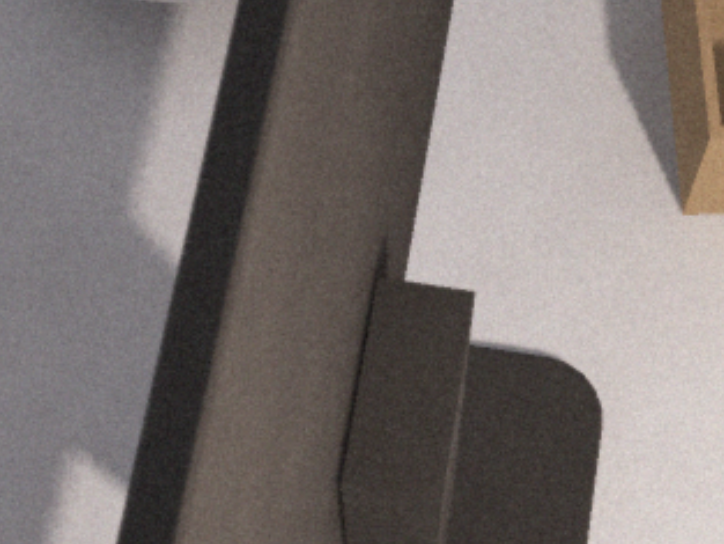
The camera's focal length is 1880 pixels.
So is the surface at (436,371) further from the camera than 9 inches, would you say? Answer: Yes
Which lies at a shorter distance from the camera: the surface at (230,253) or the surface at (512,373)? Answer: The surface at (230,253)
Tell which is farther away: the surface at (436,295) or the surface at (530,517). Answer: The surface at (530,517)
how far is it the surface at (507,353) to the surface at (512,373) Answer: 0.4 inches
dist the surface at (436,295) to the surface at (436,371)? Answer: 0.8 inches
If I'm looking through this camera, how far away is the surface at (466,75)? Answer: 32.1 inches
